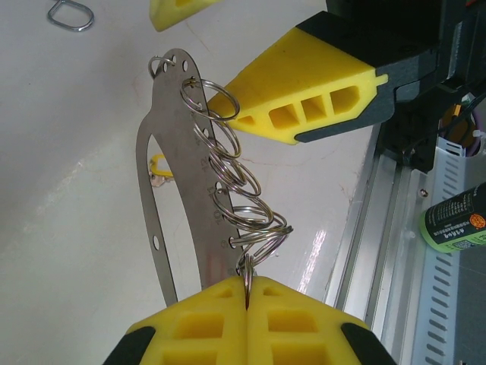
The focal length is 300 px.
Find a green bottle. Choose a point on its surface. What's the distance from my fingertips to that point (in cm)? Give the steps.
Where the fingertips would meet: at (248, 293), depth ≈ 9.4 cm
Green bottle: at (452, 224), depth ≈ 27.6 cm
Forward = object depth - fingertip depth = 27.6 - 9.4 = 18.2 cm
Right of the fingertips ≈ 19.4 cm
Down from the fingertips ≈ 0.5 cm
Total distance = √(forward² + right² + down²) = √(18.2² + 19.4² + 0.5²) = 26.6 cm
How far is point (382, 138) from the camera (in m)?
0.352
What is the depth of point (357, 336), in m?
0.060
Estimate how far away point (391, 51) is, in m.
0.105
